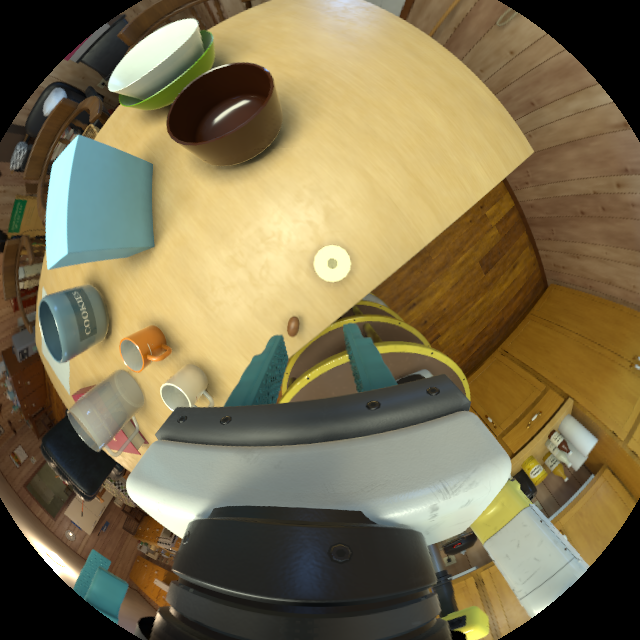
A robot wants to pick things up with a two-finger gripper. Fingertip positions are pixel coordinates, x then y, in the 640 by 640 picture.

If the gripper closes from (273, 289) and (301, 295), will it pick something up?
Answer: No

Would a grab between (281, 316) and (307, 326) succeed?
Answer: Yes

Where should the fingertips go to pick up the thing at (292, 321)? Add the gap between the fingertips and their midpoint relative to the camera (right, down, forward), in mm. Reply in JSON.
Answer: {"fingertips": [[281, 325], [306, 324]], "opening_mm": 45, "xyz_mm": [-48, 9, 402]}

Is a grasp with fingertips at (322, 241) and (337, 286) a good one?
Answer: Yes

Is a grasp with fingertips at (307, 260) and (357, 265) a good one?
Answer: Yes

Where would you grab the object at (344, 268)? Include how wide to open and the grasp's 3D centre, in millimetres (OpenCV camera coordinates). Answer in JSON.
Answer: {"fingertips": [[318, 245], [346, 281]], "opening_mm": 79, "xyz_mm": [22, -98, 374]}

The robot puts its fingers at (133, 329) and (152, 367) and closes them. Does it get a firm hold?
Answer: Yes

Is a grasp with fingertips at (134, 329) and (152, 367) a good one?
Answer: Yes

